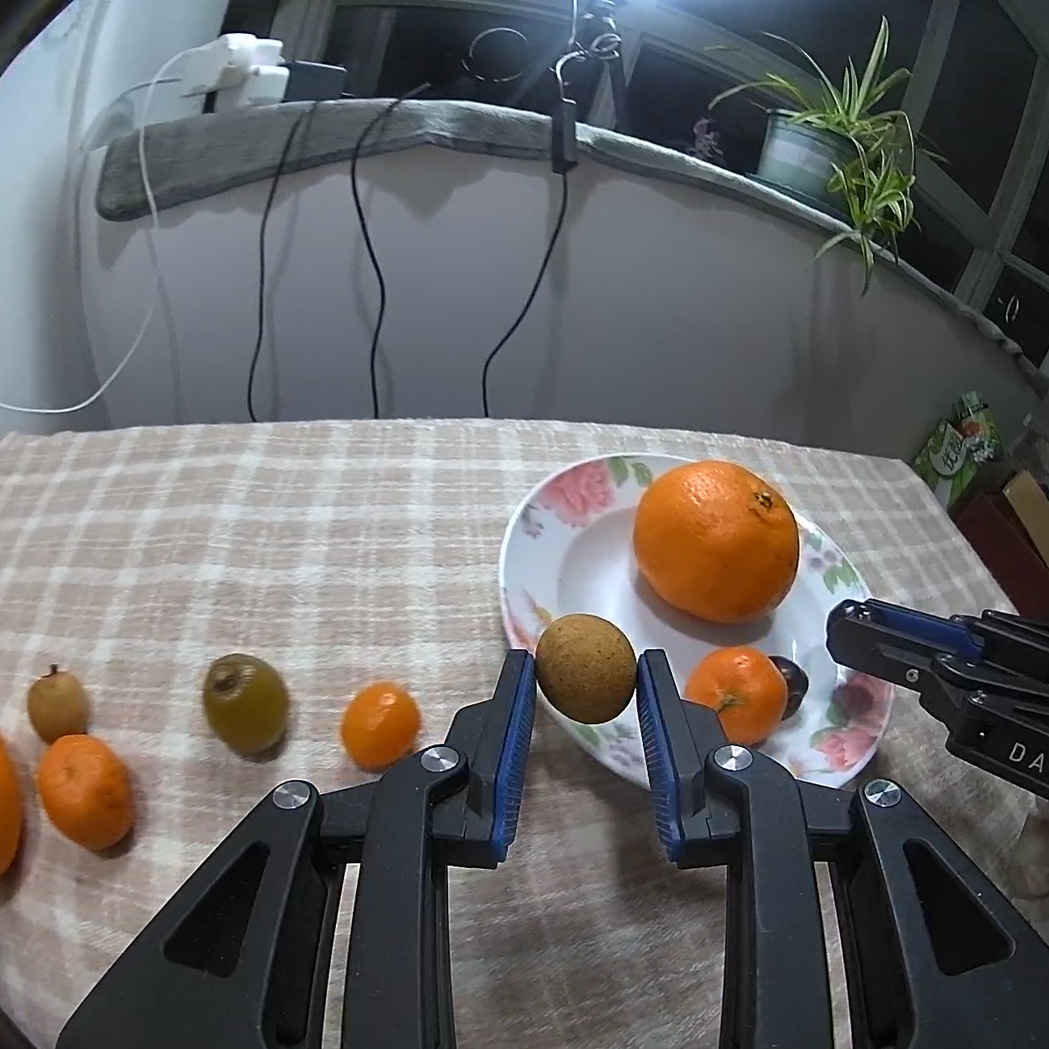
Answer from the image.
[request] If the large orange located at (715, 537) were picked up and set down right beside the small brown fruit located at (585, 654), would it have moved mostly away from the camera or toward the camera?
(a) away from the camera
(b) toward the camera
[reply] (b) toward the camera
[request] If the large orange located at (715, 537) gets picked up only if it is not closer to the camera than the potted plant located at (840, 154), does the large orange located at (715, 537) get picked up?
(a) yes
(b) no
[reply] (b) no
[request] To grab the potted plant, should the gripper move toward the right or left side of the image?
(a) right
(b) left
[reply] (a) right
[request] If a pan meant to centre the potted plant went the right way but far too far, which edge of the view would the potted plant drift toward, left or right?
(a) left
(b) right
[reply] (a) left
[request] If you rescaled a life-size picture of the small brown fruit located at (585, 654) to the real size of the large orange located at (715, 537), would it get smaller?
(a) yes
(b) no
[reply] (b) no
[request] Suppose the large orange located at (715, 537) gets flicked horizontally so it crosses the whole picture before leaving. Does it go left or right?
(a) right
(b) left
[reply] (b) left
